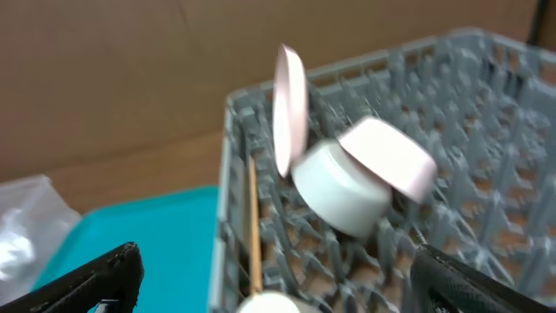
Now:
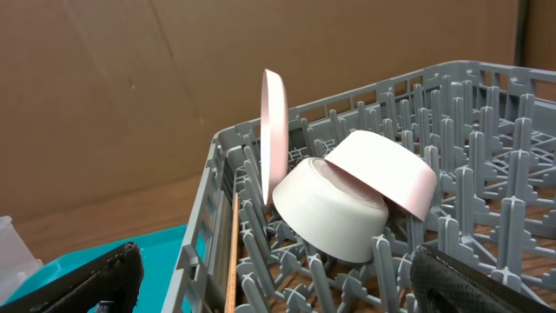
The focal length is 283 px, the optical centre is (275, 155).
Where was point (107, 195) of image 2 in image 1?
[124, 150]
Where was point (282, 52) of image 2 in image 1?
[297, 16]
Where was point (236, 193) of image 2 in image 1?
[250, 155]
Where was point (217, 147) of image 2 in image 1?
[233, 114]
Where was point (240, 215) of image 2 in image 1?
[257, 180]
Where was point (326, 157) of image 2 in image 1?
[341, 141]
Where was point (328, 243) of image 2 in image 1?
[341, 222]
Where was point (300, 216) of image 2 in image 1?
[318, 199]
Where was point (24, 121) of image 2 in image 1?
[38, 80]
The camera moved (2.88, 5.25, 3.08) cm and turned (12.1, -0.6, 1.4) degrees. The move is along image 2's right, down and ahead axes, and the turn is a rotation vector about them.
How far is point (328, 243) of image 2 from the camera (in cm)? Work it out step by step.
Same point in image 1: (341, 222)
Lens distortion: small
With the camera's turn undone = (341, 222) rotated by (-12.1, 0.6, -1.4) degrees = (352, 288)
Parallax in y = 288 - 243 = 45 px
Pixels from centre = 288 - 155 = 133 px
Depth = (focal length * move down - pixels from centre * move ahead) / parallax = (283 * 5.25 - 133 * 3.08) / 45 = (1485.75 - 409.64) / 45 = 1076.11 / 45 = 23.9 cm
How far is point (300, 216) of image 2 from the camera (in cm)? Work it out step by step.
Same point in image 1: (318, 199)
Lens distortion: small
With the camera's turn undone = (318, 199) rotated by (-12.1, 0.6, -1.4) degrees = (326, 262)
Parallax in y = 262 - 216 = 46 px
Pixels from centre = 262 - 155 = 107 px
Depth = (focal length * move down - pixels from centre * move ahead) / parallax = (283 * 5.25 - 107 * 3.08) / 46 = (1485.75 - 329.56) / 46 = 1156.19 / 46 = 25.1 cm
